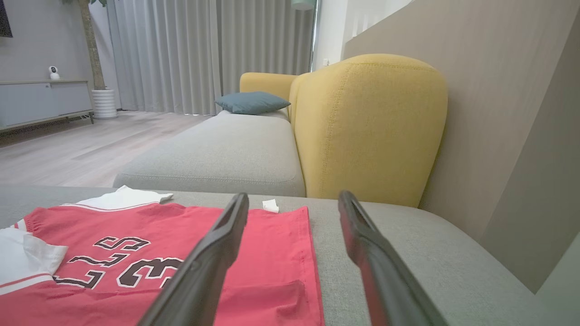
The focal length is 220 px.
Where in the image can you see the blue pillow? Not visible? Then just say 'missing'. (x=251, y=102)
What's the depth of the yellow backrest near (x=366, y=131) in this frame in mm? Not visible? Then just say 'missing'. Approx. 518 mm.
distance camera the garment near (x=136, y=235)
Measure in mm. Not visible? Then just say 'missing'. Approx. 297 mm.
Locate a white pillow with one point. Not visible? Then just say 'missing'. missing
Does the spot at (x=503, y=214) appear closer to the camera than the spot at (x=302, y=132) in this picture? Yes.
